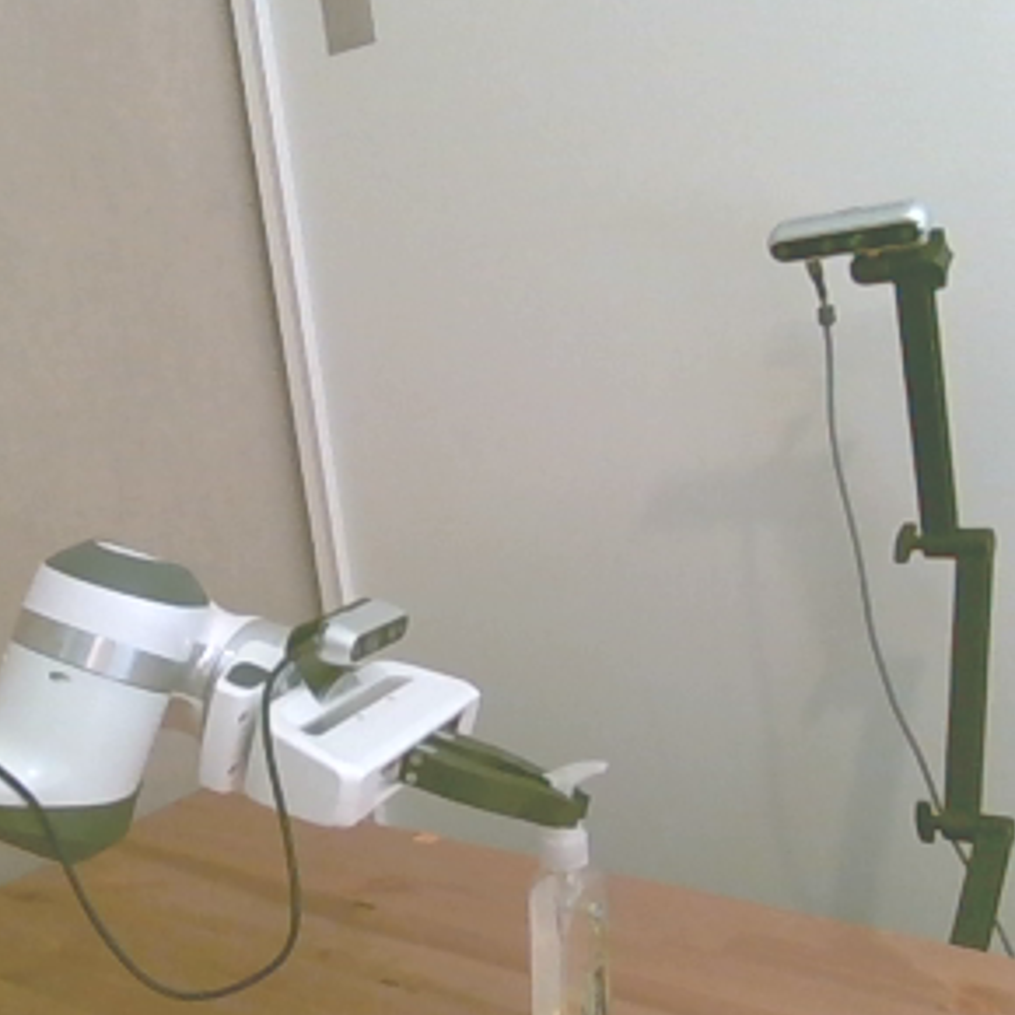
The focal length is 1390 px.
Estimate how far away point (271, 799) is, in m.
0.751
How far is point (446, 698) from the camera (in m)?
0.866
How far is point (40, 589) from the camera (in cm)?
76.3
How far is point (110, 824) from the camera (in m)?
0.768
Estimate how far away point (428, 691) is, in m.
0.872
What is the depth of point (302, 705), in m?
0.794
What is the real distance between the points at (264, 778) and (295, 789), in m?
0.021
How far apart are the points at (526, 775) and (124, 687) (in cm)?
23.1
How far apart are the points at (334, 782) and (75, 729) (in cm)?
14.3
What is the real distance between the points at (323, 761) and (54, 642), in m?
0.160
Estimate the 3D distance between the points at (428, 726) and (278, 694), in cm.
9.5
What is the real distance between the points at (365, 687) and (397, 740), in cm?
8.2
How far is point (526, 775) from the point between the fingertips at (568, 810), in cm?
3.1
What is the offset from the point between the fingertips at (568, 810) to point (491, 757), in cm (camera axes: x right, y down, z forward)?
-4.2, -2.8, 2.0
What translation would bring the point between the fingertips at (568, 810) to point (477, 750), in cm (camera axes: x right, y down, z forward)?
-5.0, -3.2, 2.6
